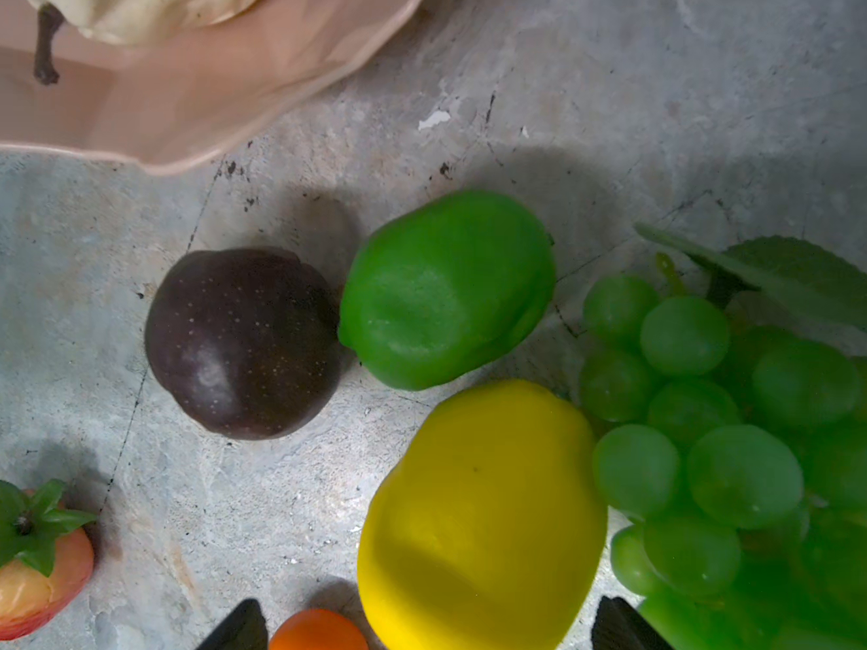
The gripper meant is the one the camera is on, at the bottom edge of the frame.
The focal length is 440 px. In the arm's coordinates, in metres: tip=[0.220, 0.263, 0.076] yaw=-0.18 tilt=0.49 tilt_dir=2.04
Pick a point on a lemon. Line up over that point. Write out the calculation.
Lemon: pixel (483, 528)
Where the gripper would land: (439, 591)
Offset right in the image ≈ 0.010 m
Offset up in the image ≈ 0.015 m
Image right, in the arm's axes = (cos(yaw), sin(yaw)) = (cos(-0.18), sin(-0.18)) = (0.984, -0.179)
Image up, in the arm's axes = (-sin(yaw), cos(yaw)) = (0.179, 0.984)
Move = offset right × image right + offset up × image up = 0.010 × (0.984, -0.179) + 0.015 × (0.179, 0.984) = (0.013, 0.013) m
Goal = tip + move = (0.220, 0.263) + (0.013, 0.013) = (0.233, 0.276) m
Length of the move = √(0.013² + 0.013²) = 0.018 m
Lined up before the move (within 0.02 m)? 0.018 < 0.02, so yes
